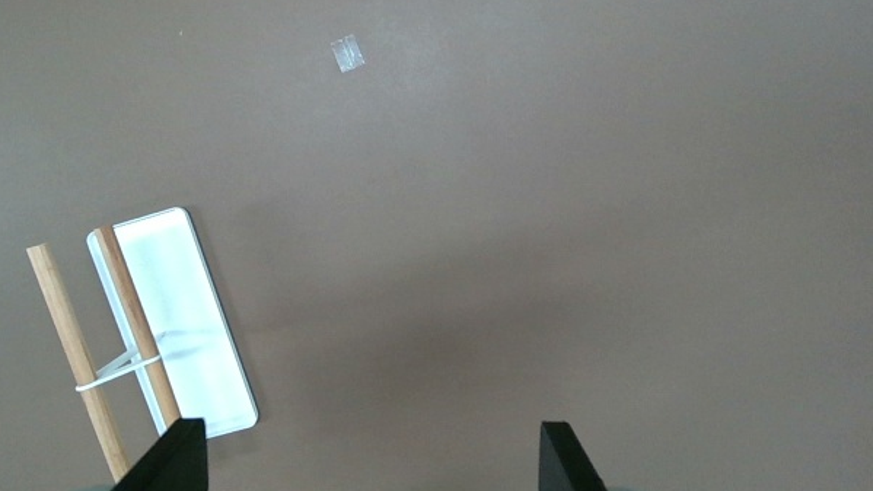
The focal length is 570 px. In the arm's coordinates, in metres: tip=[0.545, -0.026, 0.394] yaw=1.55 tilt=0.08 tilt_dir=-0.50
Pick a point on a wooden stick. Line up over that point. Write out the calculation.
Wooden stick: at (42, 260)
Spot straight below the gripper: (416, 216)
Error right in the image ≈ -0.254 m
Error up in the image ≈ 0.003 m
Image right, in the arm's axes = (cos(yaw), sin(yaw)) = (cos(1.55), sin(1.55)) = (0.021, 1.000)
Image up, in the arm's axes = (-sin(yaw), cos(yaw)) = (-1.000, 0.021)
Move = error right × image right + error up × image up = -0.254 × (0.021, 1.000) + 0.003 × (-1.000, 0.021) = (-0.008, -0.254) m
Target = tip + move = (0.545, -0.026) + (-0.008, -0.254) = (0.537, -0.280) m
Distance to move = √((-0.008)² + (-0.254)²) = 0.254 m
Lined up already (within 0.02 m)? 0.254 ≥ 0.02, so no
